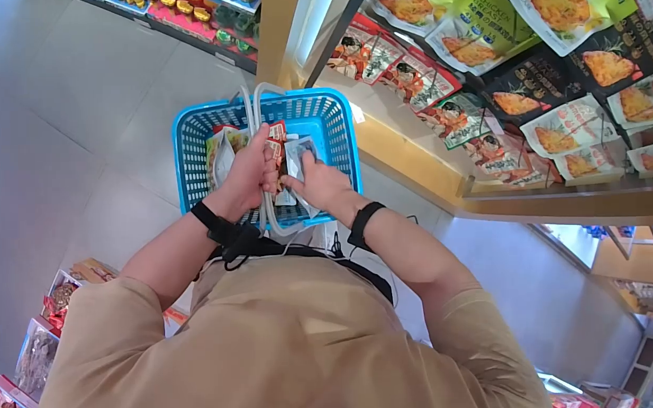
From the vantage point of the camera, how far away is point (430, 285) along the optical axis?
436mm

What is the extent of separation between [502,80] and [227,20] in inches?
41.24

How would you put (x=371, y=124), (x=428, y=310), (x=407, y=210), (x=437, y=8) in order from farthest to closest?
(x=407, y=210)
(x=371, y=124)
(x=437, y=8)
(x=428, y=310)

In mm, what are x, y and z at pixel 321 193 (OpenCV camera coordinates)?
(-9, -19, 580)

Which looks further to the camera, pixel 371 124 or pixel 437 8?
pixel 371 124

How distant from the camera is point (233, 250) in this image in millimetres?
500

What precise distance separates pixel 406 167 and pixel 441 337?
1235 mm

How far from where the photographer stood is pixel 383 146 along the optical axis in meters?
1.468

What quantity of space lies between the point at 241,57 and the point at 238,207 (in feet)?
3.537

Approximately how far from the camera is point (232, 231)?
48.1cm

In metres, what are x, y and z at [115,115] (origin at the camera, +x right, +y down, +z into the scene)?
(-1.020, -0.415, 1.305)

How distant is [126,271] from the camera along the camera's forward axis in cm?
38.4

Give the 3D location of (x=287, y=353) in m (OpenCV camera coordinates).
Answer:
(-0.029, 0.139, 0.279)

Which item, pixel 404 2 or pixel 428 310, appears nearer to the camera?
pixel 428 310

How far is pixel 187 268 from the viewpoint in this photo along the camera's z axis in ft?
1.394

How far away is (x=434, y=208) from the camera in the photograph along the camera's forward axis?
5.664ft

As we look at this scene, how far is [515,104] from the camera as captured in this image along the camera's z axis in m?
0.653

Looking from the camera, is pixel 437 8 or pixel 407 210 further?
pixel 407 210

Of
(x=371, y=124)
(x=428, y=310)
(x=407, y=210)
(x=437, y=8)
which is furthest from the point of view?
(x=407, y=210)

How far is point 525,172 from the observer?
102.5 cm

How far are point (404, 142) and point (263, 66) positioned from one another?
0.788m

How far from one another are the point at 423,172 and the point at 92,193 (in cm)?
165.8

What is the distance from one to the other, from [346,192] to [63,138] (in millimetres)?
1526
